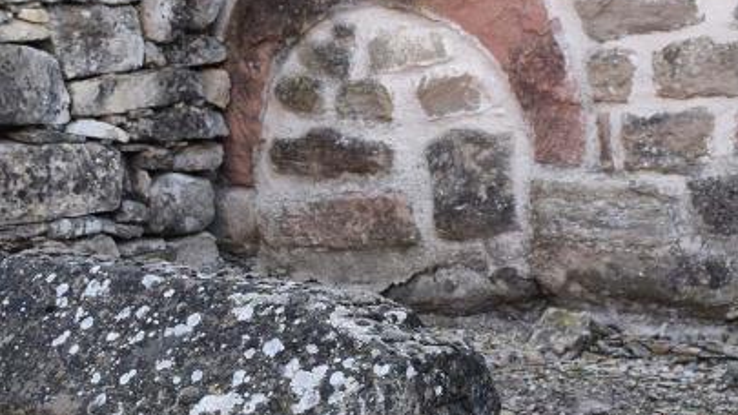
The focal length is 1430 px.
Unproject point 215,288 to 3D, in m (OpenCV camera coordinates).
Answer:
(-0.26, 0.14, 2.42)

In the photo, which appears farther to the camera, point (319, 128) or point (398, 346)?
point (319, 128)

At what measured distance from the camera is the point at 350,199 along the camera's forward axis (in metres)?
4.66

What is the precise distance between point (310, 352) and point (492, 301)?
2.28 metres

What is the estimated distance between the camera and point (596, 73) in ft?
13.7

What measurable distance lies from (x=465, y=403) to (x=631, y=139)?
2035 millimetres

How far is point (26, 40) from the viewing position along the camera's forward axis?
169 inches

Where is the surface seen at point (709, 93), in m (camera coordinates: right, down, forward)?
(0.93, -0.31, 4.02)

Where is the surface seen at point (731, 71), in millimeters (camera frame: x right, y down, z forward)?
(978, -364, 3966)

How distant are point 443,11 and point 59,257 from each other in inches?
77.1

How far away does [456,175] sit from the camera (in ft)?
14.5

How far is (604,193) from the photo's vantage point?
4.20 metres

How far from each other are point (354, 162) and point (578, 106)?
2.60 feet

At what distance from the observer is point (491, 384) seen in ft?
7.77

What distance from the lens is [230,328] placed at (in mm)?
2325

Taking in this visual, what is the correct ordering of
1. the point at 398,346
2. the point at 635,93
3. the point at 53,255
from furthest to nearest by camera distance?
the point at 635,93 → the point at 53,255 → the point at 398,346

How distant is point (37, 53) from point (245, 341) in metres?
2.26

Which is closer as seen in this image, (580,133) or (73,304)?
(73,304)

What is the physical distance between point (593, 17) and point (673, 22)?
0.24m

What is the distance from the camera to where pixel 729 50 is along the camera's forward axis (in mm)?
3957

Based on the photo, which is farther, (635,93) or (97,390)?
(635,93)

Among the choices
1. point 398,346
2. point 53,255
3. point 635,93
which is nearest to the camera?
point 398,346

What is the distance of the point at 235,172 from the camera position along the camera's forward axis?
16.1 feet
